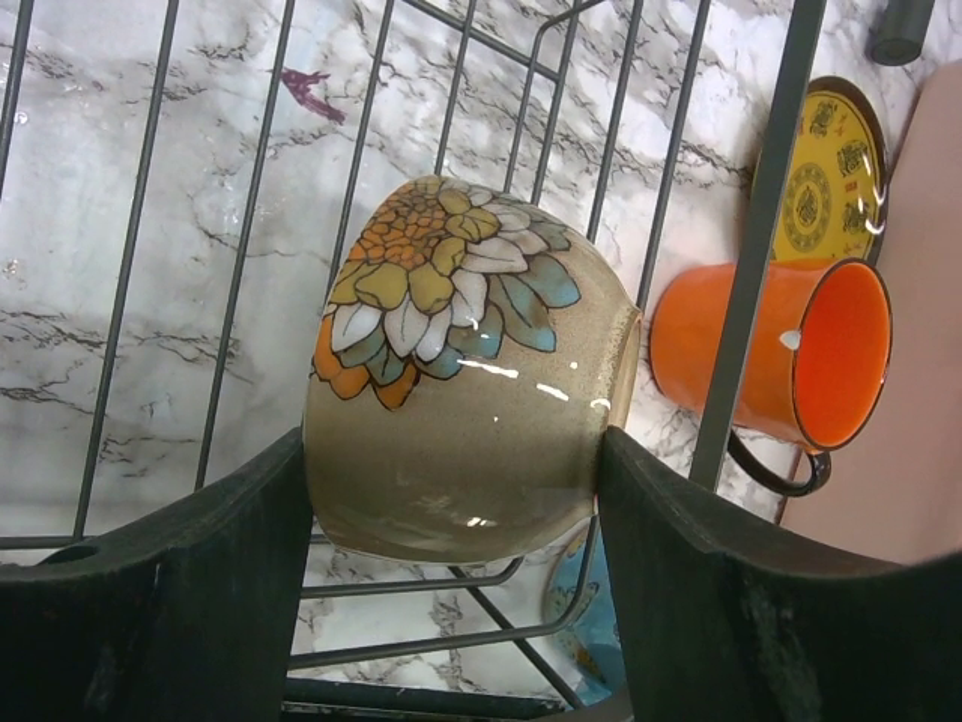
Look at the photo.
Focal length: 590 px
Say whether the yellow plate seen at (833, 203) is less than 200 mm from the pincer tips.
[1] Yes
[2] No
[2] No

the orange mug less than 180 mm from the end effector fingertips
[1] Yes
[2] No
[2] No

